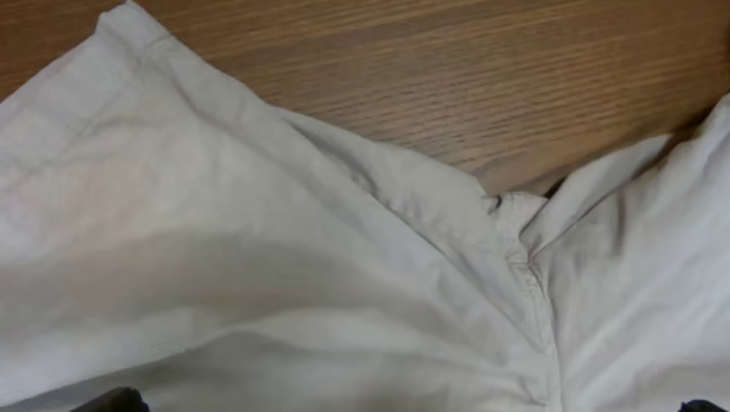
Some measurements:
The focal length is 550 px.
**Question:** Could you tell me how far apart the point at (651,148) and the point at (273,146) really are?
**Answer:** 0.219 m

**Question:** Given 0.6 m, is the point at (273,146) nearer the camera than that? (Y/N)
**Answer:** Y

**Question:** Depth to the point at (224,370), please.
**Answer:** 0.271 m

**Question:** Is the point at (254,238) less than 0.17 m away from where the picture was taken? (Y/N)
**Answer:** N

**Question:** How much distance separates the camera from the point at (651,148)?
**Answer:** 0.315 m

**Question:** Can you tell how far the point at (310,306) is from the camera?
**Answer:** 0.283 m

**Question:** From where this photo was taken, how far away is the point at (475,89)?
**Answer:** 0.316 m

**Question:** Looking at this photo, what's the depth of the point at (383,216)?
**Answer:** 0.288 m

